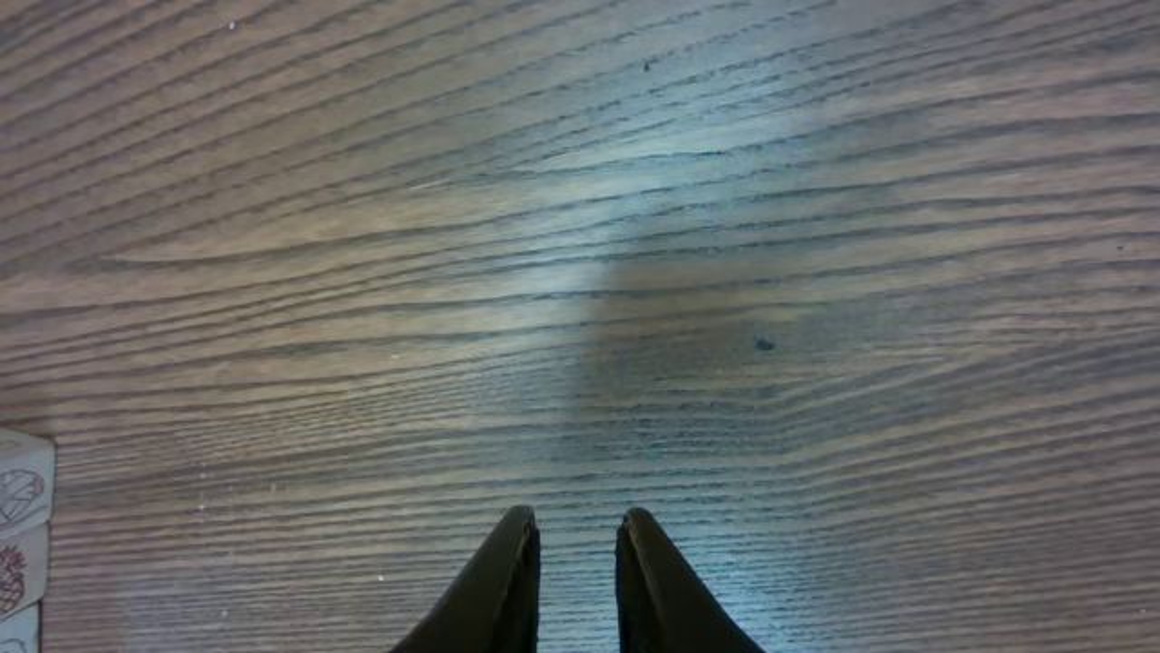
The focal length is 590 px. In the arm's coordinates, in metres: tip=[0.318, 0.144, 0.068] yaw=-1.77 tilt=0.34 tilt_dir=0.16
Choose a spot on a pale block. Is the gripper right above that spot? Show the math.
Pale block: at (29, 568)
Spot straight below the gripper: (608, 416)
Offset right in the picture ≈ -0.198 m
Offset up in the picture ≈ -0.062 m
Picture right, in the arm's axes = (cos(yaw), sin(yaw)) = (cos(-1.77), sin(-1.77)) = (-0.198, -0.980)
Picture up, in the arm's axes = (-sin(yaw), cos(yaw)) = (0.980, -0.198)
Move = offset right × picture right + offset up × picture up = -0.198 × (-0.198, -0.980) + (-0.062) × (0.980, -0.198) = (-0.022, 0.206) m
New position = tip + move = (0.318, 0.144) + (-0.022, 0.206) = (0.296, 0.350) m
Distance to move = √((-0.022)² + 0.206²) = 0.207 m
Lined up (within 0.02 m)? 0.207 ≥ 0.02, so no
